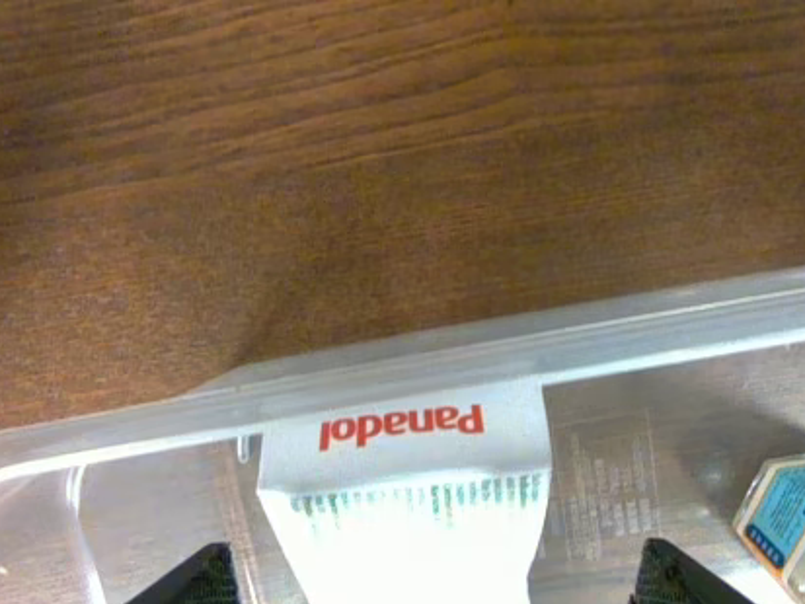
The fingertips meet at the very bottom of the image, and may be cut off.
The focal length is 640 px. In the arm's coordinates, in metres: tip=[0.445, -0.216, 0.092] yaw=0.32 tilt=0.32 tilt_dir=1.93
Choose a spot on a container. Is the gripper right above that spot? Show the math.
Container: pixel (71, 495)
Spot straight below the gripper: (438, 522)
Error right in the image ≈ -0.119 m
Error up in the image ≈ -0.027 m, ignoring height (the point only appears above the landing spot because of the viewpoint)
Image right, in the arm's axes = (cos(yaw), sin(yaw)) = (cos(0.32), sin(0.32)) = (0.949, 0.315)
Image up, in the arm's axes = (-sin(yaw), cos(yaw)) = (-0.315, 0.949)
Move = error right × image right + error up × image up = -0.119 × (0.949, 0.315) + (-0.027) × (-0.315, 0.949) = (-0.104, -0.063) m
New position = tip + move = (0.445, -0.216) + (-0.104, -0.063) = (0.341, -0.279) m
Length of the move = √((-0.104)² + (-0.063)²) = 0.122 m
Lined up (within 0.02 m)? 0.122 ≥ 0.02, so no
